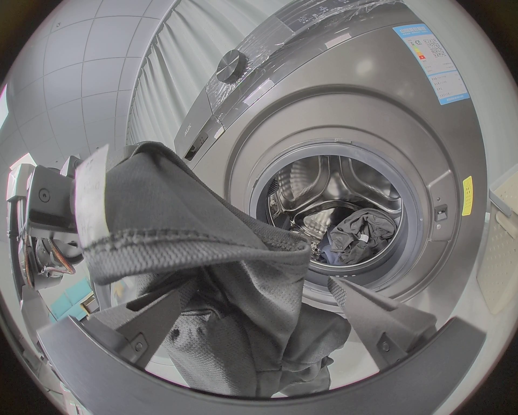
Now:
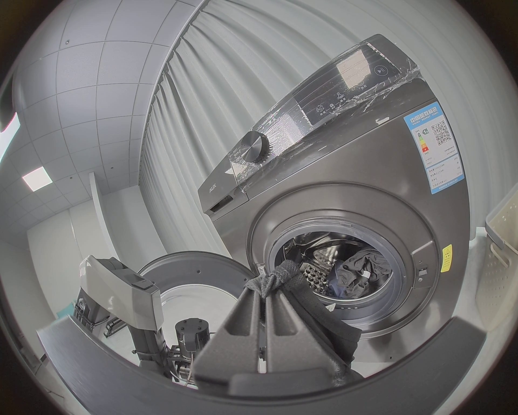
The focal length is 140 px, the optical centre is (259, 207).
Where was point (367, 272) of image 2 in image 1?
[365, 236]
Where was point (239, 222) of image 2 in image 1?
[215, 165]
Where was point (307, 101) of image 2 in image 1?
[289, 16]
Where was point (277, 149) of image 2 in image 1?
[256, 64]
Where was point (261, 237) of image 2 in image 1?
[240, 181]
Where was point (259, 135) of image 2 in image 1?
[237, 54]
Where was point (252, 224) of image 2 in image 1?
[229, 163]
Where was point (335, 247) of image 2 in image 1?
[328, 212]
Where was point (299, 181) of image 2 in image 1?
[282, 93]
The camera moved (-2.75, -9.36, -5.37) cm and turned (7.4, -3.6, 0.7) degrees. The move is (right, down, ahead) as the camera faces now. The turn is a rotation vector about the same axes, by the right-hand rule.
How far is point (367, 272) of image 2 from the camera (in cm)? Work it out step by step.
Same point in image 1: (365, 236)
Lens distortion: too large to triangulate
Estimated depth ≈ 36.2 cm
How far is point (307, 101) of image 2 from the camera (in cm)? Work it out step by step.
Same point in image 1: (289, 16)
Lens distortion: too large to triangulate
Estimated depth ≈ 17.5 cm
